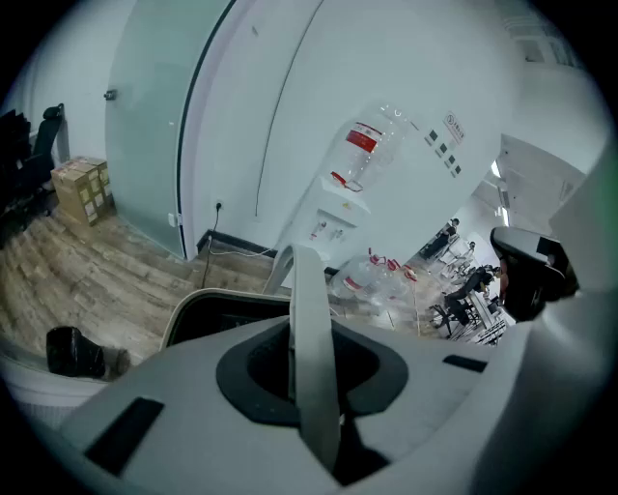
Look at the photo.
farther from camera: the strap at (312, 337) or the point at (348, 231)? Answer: the point at (348, 231)
